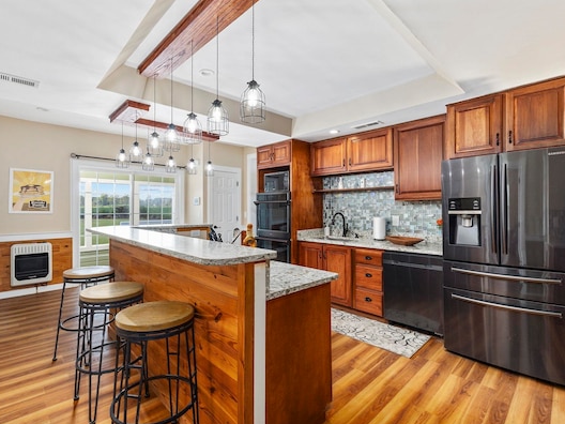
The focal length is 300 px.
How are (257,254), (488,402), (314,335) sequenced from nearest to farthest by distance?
(257,254), (314,335), (488,402)

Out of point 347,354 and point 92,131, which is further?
point 92,131

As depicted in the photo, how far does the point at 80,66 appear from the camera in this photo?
2.20 meters

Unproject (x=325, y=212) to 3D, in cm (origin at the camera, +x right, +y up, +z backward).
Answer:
(67, -1, -478)

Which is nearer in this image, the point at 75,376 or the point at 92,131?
the point at 75,376

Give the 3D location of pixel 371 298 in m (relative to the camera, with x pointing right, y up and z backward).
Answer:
(1.04, -1.01, -3.56)

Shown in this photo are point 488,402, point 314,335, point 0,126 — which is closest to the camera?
point 314,335

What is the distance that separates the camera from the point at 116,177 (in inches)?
206

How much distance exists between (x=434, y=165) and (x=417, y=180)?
24 centimetres

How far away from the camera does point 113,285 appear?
2.17 m

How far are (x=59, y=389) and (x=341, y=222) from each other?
12.2 ft

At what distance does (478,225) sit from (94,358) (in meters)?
3.53

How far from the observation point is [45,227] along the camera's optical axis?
4.42 meters

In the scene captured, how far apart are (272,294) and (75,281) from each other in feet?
6.27

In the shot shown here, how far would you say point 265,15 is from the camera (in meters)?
2.04

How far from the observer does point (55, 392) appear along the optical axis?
204cm

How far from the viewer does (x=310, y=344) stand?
1.76 metres

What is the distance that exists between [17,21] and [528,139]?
3.67 meters

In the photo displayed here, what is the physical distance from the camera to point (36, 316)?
134 inches

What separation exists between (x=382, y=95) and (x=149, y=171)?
4311 millimetres

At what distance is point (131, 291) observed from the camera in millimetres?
2055

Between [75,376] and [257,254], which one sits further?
[75,376]

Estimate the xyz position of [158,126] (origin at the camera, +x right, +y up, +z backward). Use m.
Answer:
(-1.50, 1.03, -3.51)
